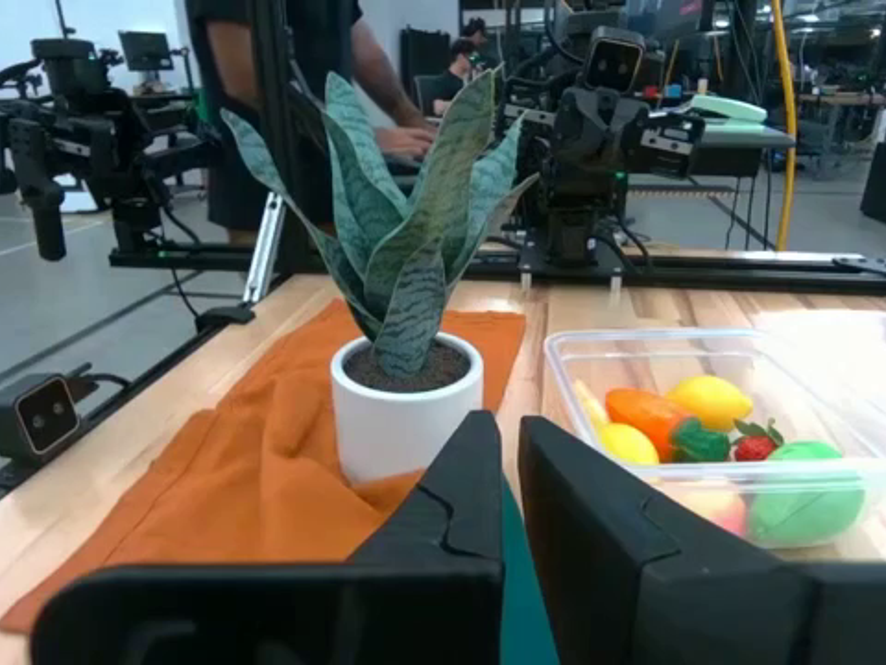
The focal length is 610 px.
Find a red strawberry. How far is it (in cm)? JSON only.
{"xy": [757, 444], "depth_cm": 35.3}
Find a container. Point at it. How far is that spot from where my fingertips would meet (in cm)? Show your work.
Where the fingertips would meet: pixel (496, 441), depth: about 10.9 cm
Container: pixel (789, 505), depth: about 28.6 cm
Ahead = object depth - fingertip depth = 28.6 - 10.9 = 17.7 cm
Right of the fingertips: about 15.7 cm
Down from the fingertips: about 6.1 cm
Distance = sqrt(ahead^2 + right^2 + down^2) = sqrt(17.7^2 + 15.7^2 + 6.1^2) = 24.4 cm
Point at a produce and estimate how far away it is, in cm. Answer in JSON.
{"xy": [707, 396], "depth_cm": 39.9}
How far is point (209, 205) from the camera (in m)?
0.873
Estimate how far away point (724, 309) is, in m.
0.654
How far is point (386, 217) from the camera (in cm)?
31.7
